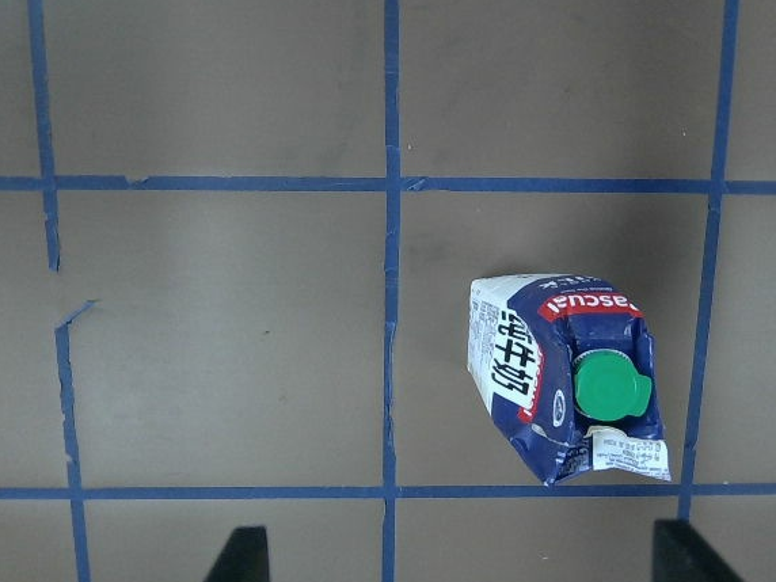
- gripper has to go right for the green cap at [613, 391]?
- yes
